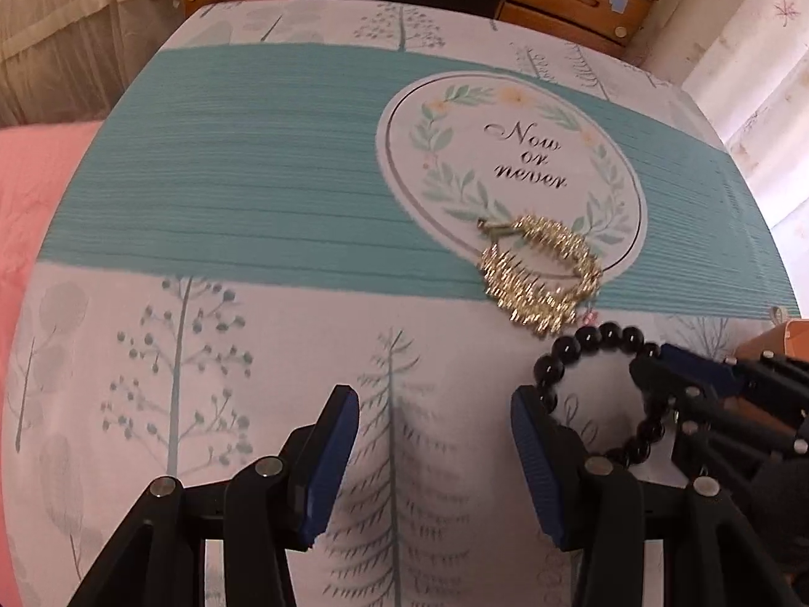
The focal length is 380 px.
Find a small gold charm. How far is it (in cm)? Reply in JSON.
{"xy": [546, 310], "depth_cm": 18.8}
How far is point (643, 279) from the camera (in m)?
0.225
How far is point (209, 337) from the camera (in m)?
0.155
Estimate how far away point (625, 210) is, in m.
0.250
